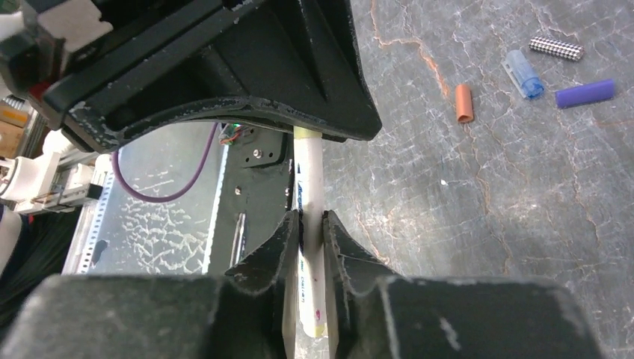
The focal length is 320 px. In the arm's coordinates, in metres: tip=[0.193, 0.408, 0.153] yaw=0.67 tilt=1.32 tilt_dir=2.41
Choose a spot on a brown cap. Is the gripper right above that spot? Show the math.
Brown cap: at (463, 91)
Where the gripper would land: (311, 216)
Error right in the image ~ 0.063 m
Error up in the image ~ 0.130 m
Image right, in the arm's axes = (cos(yaw), sin(yaw)) = (cos(0.67), sin(0.67)) = (0.784, 0.621)
Image up, in the arm's axes = (-sin(yaw), cos(yaw)) = (-0.621, 0.784)
Move = error right * image right + error up * image up = 0.063 * (0.784, 0.621) + 0.130 * (-0.621, 0.784) = (-0.031, 0.141) m
Target = tip + move = (0.193, 0.408) + (-0.031, 0.141) = (0.162, 0.549) m
Distance to move = sqrt((-0.031)**2 + 0.141**2) = 0.144 m
Lined up (within 0.02 m)? 0.144 >= 0.02, so no
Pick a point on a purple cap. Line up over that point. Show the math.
Purple cap: at (597, 91)
Where the gripper would land: (311, 216)
Error right in the image ~ 0.143 m
Error up in the image ~ 0.096 m
Image right, in the arm's axes = (cos(yaw), sin(yaw)) = (cos(0.67), sin(0.67)) = (0.784, 0.621)
Image up, in the arm's axes = (-sin(yaw), cos(yaw)) = (-0.621, 0.784)
Move = error right * image right + error up * image up = 0.143 * (0.784, 0.621) + 0.096 * (-0.621, 0.784) = (0.052, 0.164) m
Target = tip + move = (0.193, 0.408) + (0.052, 0.164) = (0.245, 0.572) m
Distance to move = sqrt(0.052**2 + 0.164**2) = 0.172 m
Lined up before moving (within 0.02 m)? 0.172 >= 0.02, so no
